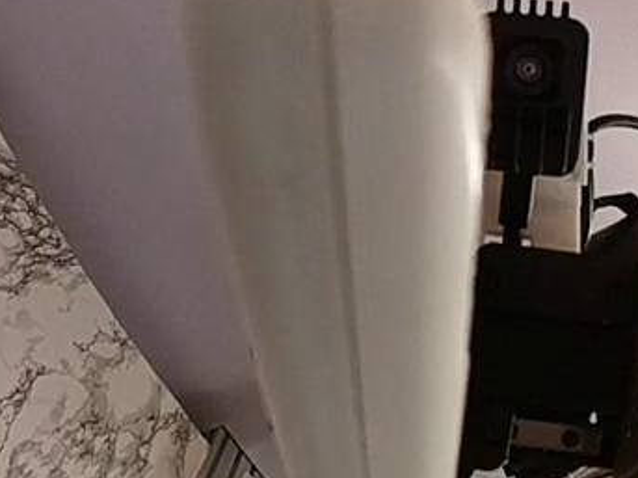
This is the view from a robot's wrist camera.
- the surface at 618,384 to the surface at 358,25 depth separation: 139 mm.
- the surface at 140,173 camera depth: 709 mm.
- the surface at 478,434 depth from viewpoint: 180 mm.
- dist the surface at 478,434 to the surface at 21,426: 455 mm.
